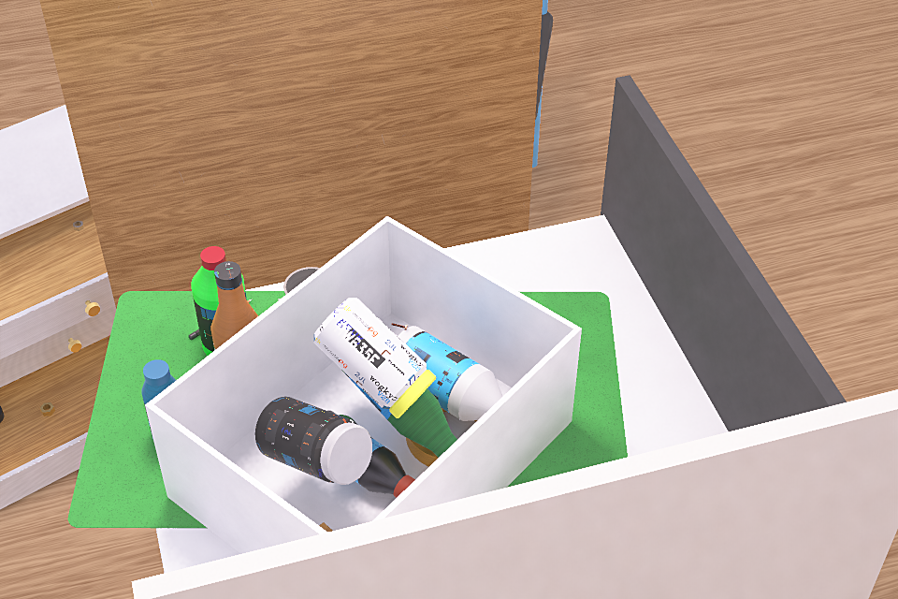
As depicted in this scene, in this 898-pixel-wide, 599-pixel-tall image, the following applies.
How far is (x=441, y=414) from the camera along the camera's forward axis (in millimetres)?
1597

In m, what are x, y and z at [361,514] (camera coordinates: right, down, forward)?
(-0.102, 0.251, 1.589)

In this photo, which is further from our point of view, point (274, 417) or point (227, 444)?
point (227, 444)

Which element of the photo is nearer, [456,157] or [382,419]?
[382,419]

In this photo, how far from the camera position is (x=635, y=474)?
1148 mm

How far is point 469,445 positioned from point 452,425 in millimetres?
213

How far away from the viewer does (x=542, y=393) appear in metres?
1.57

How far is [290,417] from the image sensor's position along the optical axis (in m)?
1.52

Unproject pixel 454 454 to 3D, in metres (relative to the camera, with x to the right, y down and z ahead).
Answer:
(0.005, 0.165, 1.449)

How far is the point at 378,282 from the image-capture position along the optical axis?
1749 mm

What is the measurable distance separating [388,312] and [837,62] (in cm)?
238.8

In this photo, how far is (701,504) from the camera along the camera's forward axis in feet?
3.98

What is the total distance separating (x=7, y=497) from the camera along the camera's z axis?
8.854ft

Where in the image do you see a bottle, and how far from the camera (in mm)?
(454, 376), 1618 mm

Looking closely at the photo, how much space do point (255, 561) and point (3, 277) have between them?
67.70 inches

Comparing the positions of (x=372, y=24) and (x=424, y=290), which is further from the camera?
(x=372, y=24)

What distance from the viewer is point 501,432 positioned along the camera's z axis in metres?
1.53

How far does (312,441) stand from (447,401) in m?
0.21
